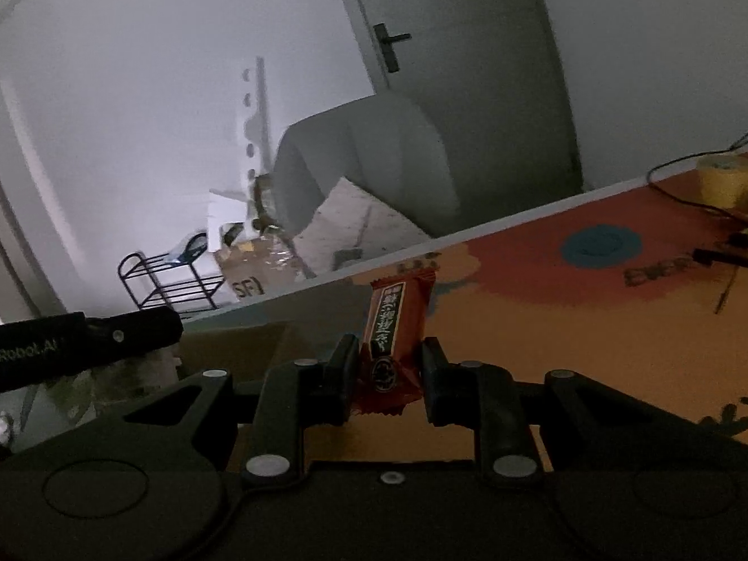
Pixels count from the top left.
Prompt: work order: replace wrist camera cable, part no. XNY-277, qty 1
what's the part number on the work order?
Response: the part number is XNY-277.

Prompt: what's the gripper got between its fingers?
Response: a small wrapped snack

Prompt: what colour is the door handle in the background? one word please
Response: black

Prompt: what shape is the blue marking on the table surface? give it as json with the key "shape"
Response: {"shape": "oval"}

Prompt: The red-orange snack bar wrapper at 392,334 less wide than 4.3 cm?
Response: Yes.

